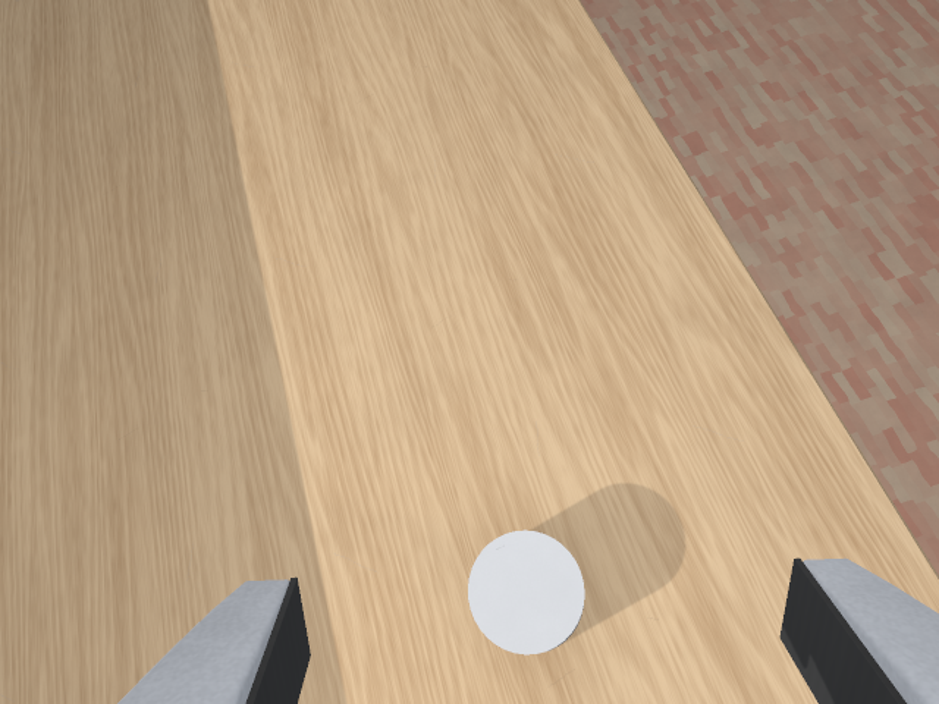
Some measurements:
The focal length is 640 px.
The fingertips would draw level with the cylinder after a forward move of 13 cm.
With the gripper as reference, the spot at 660,165 sits to the right.
Of the spot at 173,377 and the spot at 525,690, the fingers are closer to the spot at 525,690.
The spot at 660,165 lies ahead of the gripper tips, along the gripper axis, by 31 cm.
